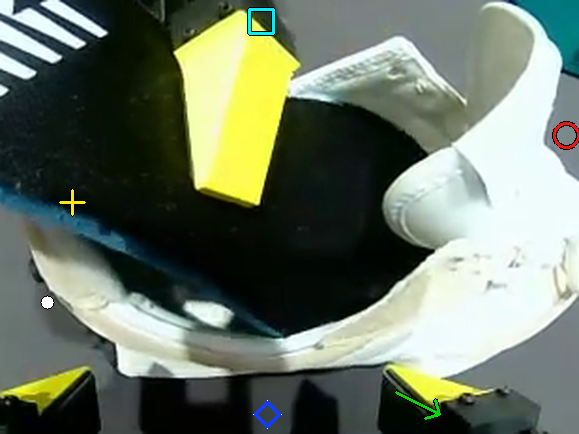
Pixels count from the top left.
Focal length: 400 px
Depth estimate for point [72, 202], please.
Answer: Estimated at 0.056 meters.
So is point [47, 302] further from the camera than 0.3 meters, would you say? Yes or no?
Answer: no
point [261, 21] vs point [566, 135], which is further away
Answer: Point [566, 135] is further.
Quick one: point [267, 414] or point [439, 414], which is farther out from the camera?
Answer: Point [267, 414], it's more distant.
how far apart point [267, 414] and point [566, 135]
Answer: They're about 0.327 meters apart.
